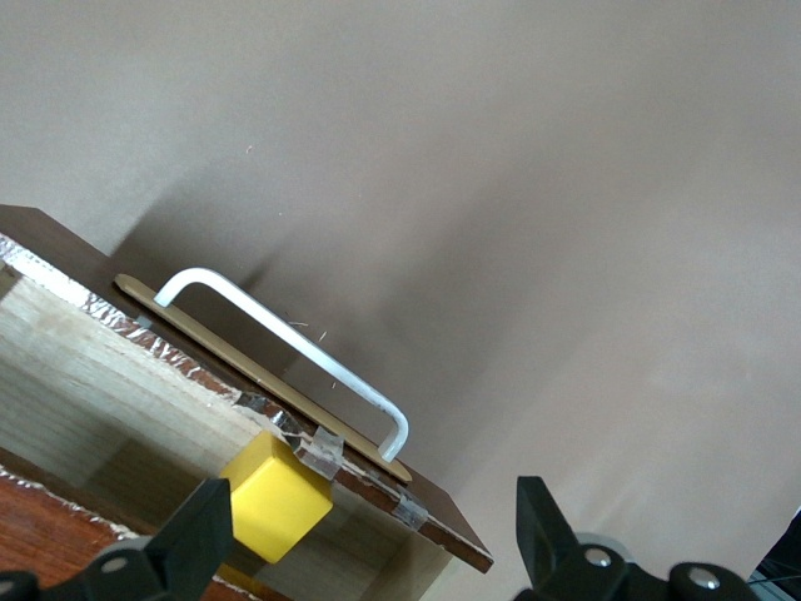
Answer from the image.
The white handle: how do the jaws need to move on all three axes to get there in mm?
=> left 87mm, then up 64mm, then forward 101mm
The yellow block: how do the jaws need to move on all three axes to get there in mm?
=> left 60mm, then down 56mm, then forward 104mm
